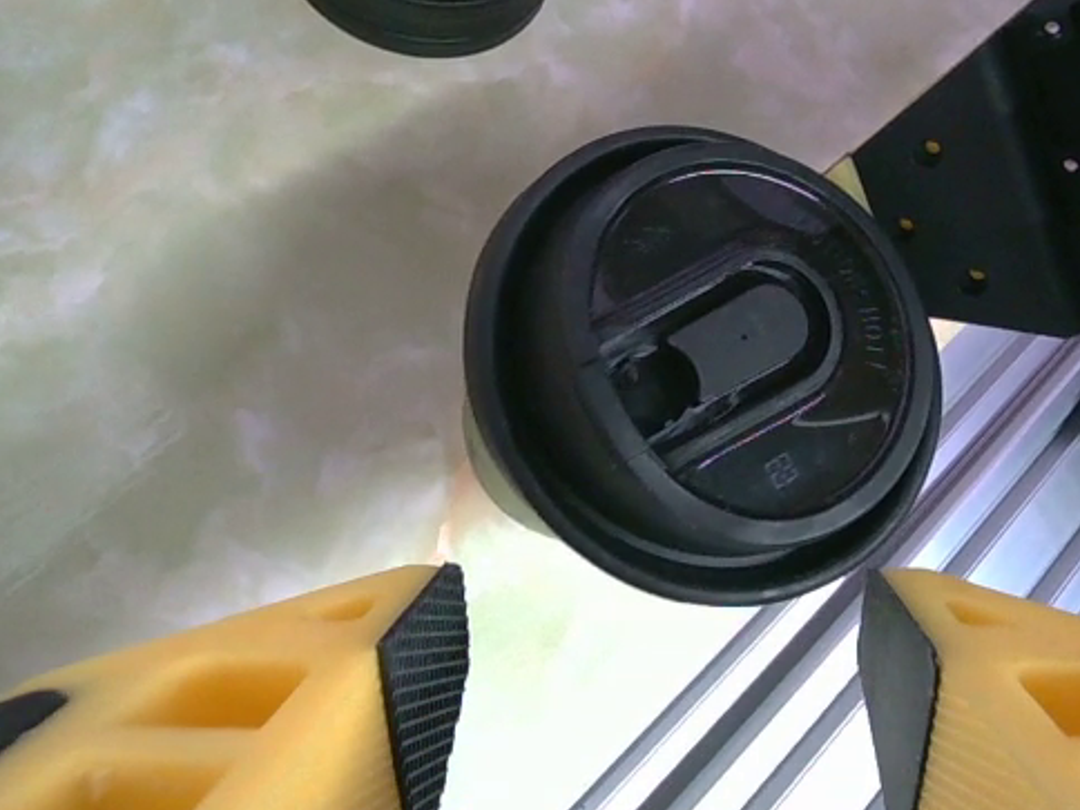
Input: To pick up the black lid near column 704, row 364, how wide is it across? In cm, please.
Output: Approximately 8.6 cm.
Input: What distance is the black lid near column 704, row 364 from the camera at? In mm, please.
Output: Approximately 143 mm.
